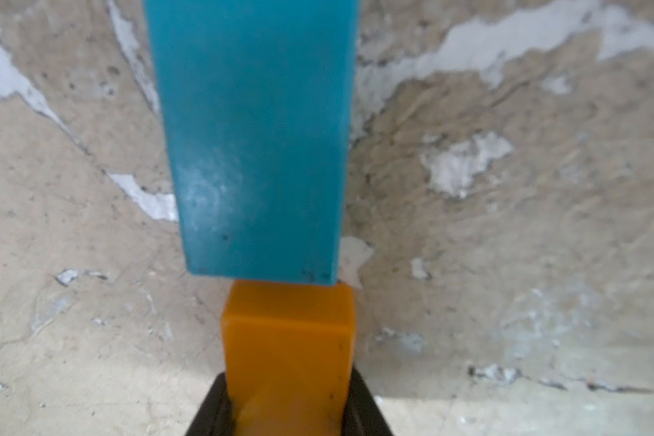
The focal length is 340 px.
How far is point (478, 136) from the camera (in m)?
0.062
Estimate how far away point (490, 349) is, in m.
0.084
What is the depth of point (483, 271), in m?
0.075
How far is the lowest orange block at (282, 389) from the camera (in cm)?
7.8
